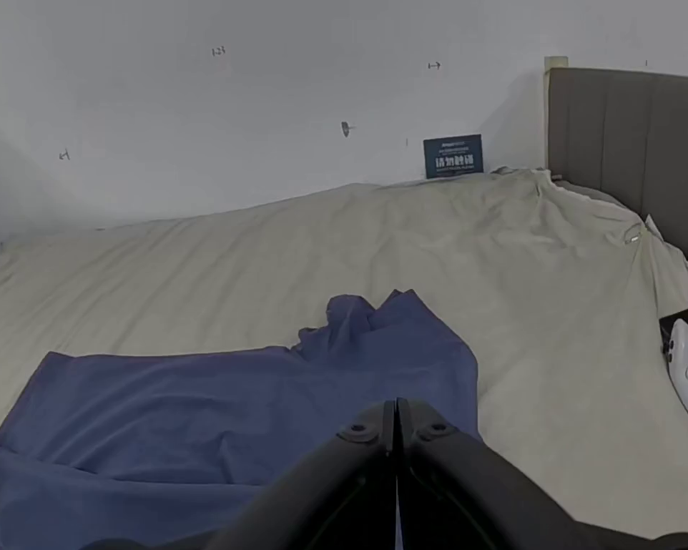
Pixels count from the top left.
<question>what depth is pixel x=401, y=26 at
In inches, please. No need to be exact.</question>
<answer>38 in</answer>
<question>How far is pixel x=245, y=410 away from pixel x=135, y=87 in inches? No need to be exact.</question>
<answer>43 in</answer>
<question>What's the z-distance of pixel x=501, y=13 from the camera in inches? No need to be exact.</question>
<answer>37 in</answer>
